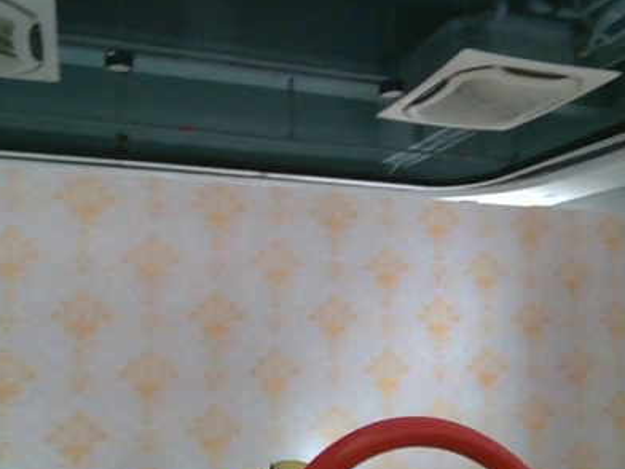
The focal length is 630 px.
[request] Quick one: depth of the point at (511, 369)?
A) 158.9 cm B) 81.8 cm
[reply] B
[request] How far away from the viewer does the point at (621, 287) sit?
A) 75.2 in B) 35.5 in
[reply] B
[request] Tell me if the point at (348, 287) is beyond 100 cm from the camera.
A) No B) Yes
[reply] A
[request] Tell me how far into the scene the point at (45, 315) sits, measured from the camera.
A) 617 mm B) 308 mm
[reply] A
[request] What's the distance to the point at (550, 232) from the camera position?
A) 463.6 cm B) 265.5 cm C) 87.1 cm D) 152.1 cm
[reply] C
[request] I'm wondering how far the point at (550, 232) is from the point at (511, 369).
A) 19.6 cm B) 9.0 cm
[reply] A
